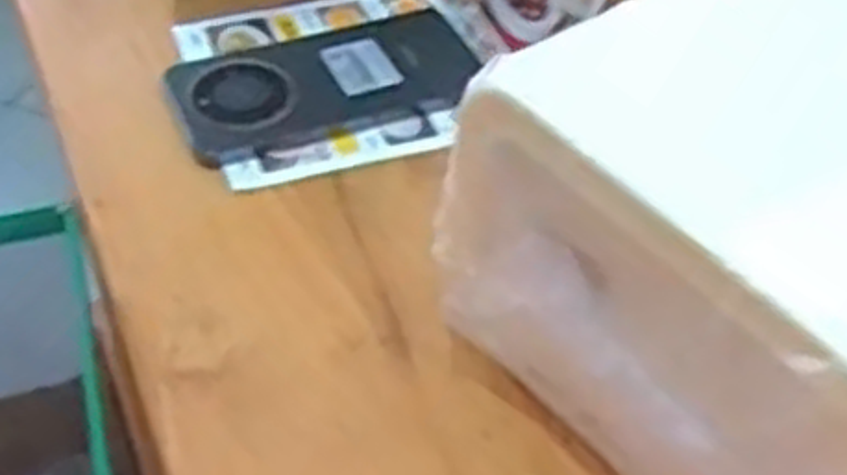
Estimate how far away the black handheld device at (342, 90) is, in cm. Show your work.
Edge pixels: (180, 126), (479, 61)
Actual size ≈ 15.7 cm
Apparent size = √((479 − 180)² + (126 − 61)²) = 306 px
Focal length ≈ 1210 px
Depth = focal length × actual size ÷ apparent size = 1210 × 15.7 ÷ 306 = 62.1 cm
